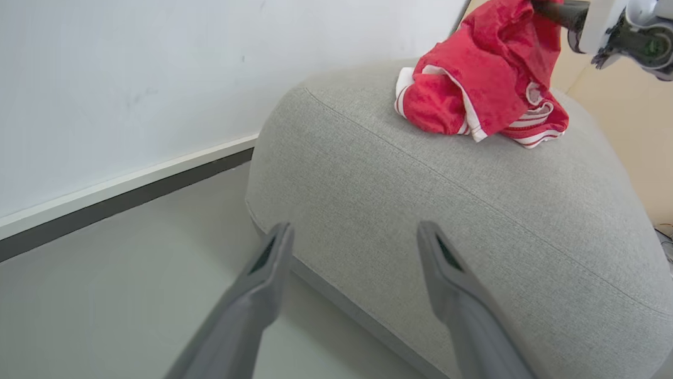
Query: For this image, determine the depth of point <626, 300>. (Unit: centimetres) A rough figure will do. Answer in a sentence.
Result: From the viewpoint of this photo, point <626, 300> is 28 cm away.
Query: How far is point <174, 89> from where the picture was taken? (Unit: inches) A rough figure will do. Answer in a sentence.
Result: Point <174, 89> lies at roughly 20 in from the camera.
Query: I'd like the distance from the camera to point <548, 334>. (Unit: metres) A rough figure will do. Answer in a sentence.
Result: Along the camera's viewing axis, point <548, 334> is 0.29 m out.
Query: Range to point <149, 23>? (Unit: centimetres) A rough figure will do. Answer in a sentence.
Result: The estimated depth of point <149, 23> from the camera is 43 cm.
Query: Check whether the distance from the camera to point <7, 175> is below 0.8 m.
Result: Yep.
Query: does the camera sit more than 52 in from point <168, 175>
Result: Nope.
